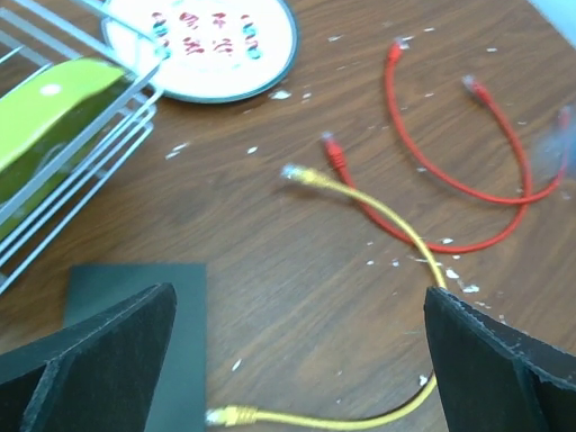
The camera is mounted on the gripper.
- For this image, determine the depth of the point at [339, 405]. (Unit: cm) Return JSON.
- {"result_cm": 35.3}
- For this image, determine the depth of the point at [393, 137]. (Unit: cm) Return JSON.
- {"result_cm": 47.9}
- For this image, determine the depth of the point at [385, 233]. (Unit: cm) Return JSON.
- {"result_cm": 42.8}
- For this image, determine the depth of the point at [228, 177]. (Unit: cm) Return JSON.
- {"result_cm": 42.3}
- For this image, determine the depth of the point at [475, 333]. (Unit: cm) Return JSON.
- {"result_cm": 9.7}
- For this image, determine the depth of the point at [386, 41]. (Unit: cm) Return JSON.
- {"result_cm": 54.0}
